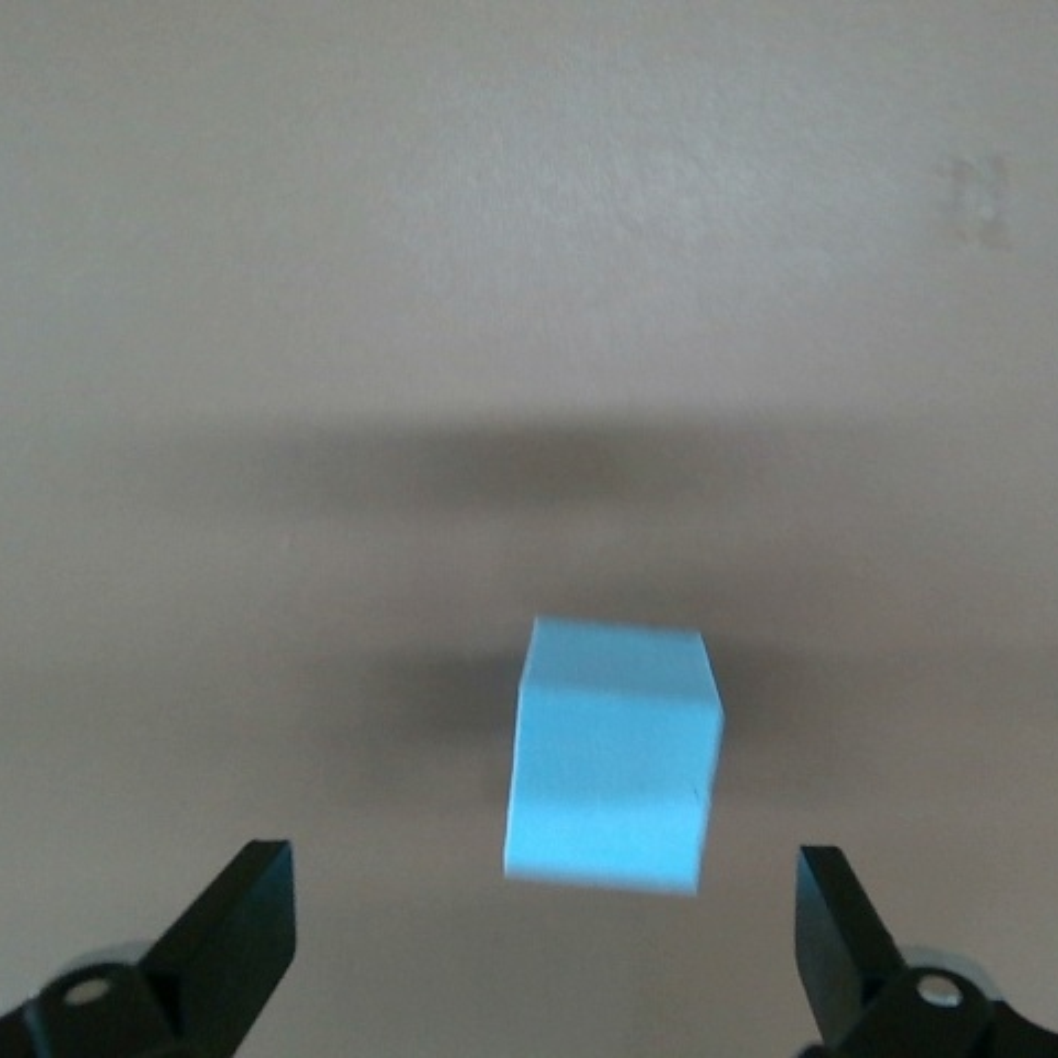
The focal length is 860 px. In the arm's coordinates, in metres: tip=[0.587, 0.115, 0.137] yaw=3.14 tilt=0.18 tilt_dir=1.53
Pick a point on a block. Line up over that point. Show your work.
Block: pixel (616, 752)
Spot straight below the gripper: (566, 690)
Gap right in the image ≈ 0.013 m
Gap up in the image ≈ -0.016 m
Image right, in the arm's axes = (cos(yaw), sin(yaw)) = (cos(3.14), sin(3.14)) = (-1.000, 0.002)
Image up, in the arm's axes = (-sin(yaw), cos(yaw)) = (-0.002, -1.000)
Move = gap right × image right + gap up × image up = 0.013 × (-1.000, 0.002) + (-0.016) × (-0.002, -1.000) = (-0.013, 0.016) m
New position = tip + move = (0.587, 0.115) + (-0.013, 0.016) = (0.574, 0.131) m
Length of the move = √((-0.013)² + 0.016²) = 0.021 m
Already lined up (within 0.02 m)? 0.021 ≥ 0.02, so no
